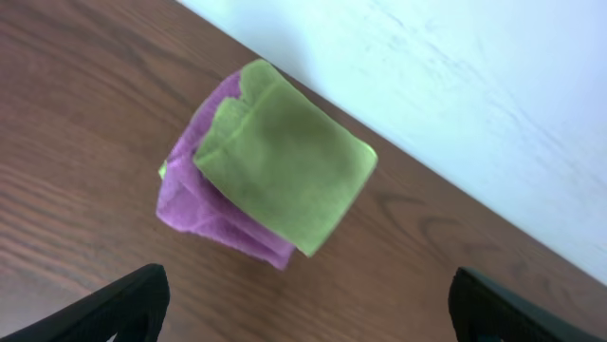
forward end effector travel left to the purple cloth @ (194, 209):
17.9 cm
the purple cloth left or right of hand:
left
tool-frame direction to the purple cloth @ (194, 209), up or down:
down
